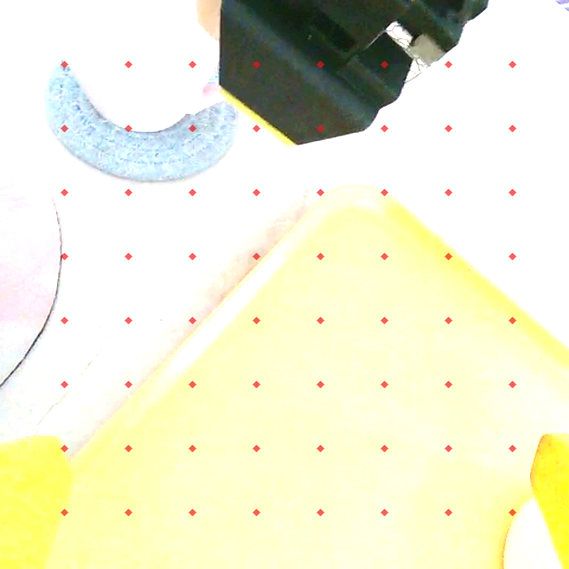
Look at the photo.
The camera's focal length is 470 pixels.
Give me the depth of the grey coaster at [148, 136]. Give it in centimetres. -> Roughly 25.2 cm.
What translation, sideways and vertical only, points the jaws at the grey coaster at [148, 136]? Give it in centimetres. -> Left 8.0 cm, then up 3.5 cm.
